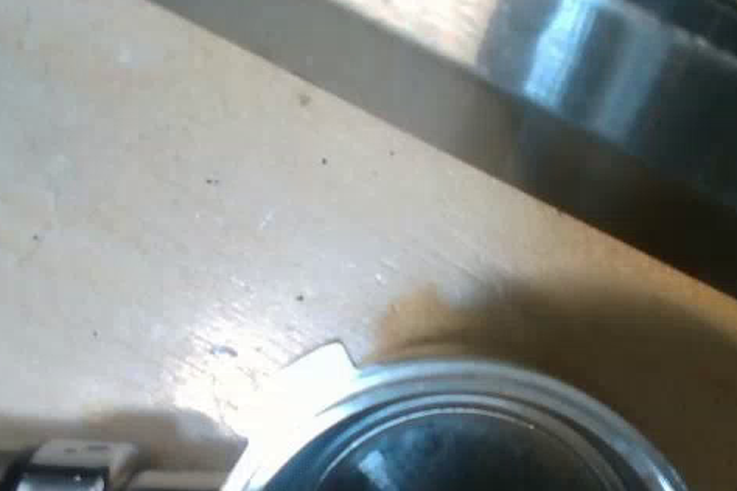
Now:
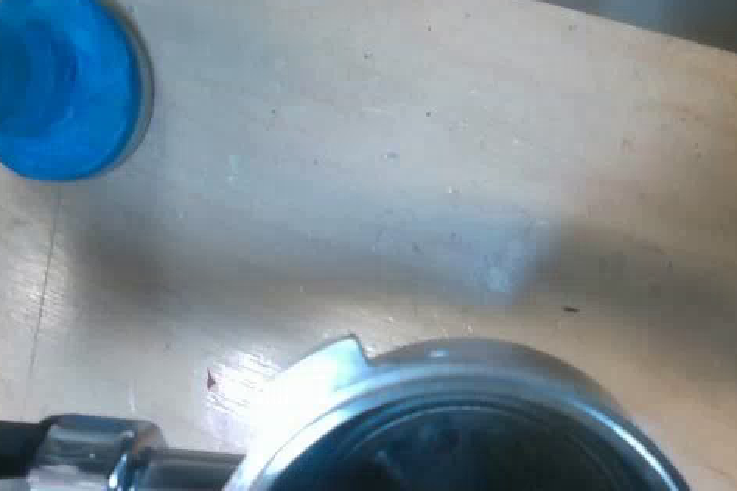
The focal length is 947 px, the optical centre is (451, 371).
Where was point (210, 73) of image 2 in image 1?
out of view
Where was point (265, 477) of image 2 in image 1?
moved
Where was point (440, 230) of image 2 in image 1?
hidden
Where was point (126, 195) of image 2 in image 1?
out of view
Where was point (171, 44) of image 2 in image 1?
out of view
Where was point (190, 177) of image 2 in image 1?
out of view
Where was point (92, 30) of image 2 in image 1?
out of view
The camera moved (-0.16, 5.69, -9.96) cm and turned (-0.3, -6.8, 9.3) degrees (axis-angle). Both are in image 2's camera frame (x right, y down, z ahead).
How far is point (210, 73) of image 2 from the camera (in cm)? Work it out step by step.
Match in image 1: out of view, so can't triangulate
Depth by eye ≈ 25.5 cm
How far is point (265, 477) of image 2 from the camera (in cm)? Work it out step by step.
Match in image 1: it moved, so can't triangulate
Depth by eye ≈ 10.5 cm
